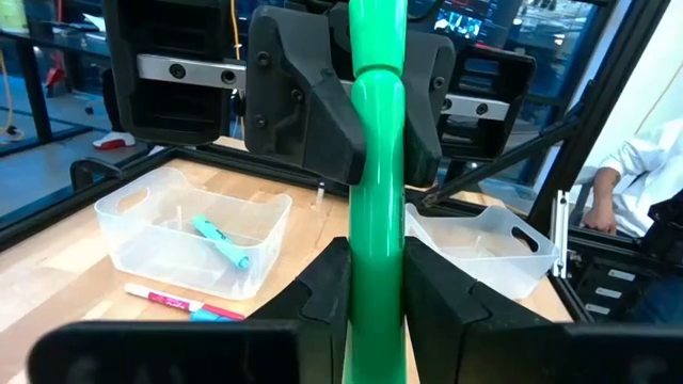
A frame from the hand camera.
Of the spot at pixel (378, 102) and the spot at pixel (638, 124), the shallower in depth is the spot at pixel (378, 102).
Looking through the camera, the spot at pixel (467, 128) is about 7.5 inches away.
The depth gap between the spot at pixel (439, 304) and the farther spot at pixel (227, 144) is 28.5 inches.
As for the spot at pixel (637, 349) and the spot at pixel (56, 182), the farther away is the spot at pixel (56, 182).
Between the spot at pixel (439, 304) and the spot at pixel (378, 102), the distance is 2.3 inches.
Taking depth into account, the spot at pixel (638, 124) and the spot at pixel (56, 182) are 152.6 inches apart.
